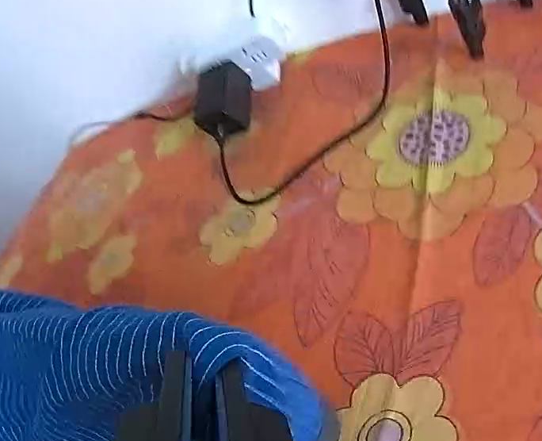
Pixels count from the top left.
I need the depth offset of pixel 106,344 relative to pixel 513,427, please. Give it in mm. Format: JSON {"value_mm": -39}
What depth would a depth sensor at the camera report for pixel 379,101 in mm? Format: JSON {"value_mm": 379}
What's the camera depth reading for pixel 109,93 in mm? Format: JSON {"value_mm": 652}
